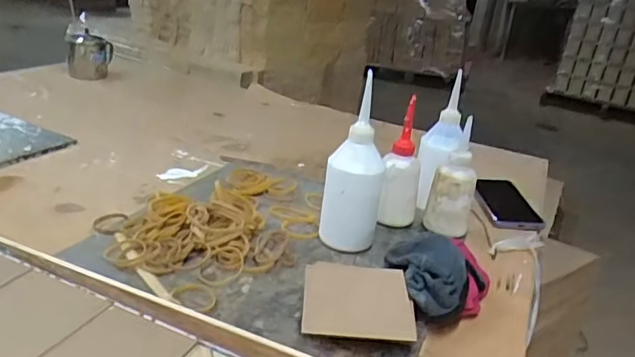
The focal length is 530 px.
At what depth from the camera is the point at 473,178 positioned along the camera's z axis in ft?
2.297

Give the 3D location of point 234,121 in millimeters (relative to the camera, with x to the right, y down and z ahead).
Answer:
(-174, -118, 1102)

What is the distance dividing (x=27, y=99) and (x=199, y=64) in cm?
83.3

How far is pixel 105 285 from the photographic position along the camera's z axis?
522 millimetres

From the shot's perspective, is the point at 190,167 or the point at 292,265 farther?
the point at 190,167

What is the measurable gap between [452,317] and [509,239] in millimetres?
252

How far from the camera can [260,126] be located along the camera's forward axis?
42.44 inches

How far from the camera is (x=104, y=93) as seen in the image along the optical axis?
3.698 ft

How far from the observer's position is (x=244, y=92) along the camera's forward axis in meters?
1.265

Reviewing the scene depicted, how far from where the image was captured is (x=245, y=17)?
73.68 inches

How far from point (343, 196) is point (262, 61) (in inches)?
54.55

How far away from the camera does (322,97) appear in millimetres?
2533

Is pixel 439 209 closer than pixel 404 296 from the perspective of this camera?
No

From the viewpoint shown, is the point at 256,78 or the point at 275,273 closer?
the point at 275,273

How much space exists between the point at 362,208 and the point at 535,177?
562 mm

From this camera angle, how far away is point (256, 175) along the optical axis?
31.45 inches

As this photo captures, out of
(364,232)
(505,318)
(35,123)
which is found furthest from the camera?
(35,123)

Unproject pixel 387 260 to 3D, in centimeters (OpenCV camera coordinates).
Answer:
(8.3, 9.7, 62.6)

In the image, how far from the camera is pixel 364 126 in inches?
24.42

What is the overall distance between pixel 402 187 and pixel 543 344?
359 mm

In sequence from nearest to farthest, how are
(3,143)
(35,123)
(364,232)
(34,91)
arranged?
(364,232), (3,143), (35,123), (34,91)

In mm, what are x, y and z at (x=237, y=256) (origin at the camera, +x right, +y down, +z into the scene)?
(-90, 87, 595)

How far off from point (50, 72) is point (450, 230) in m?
1.015
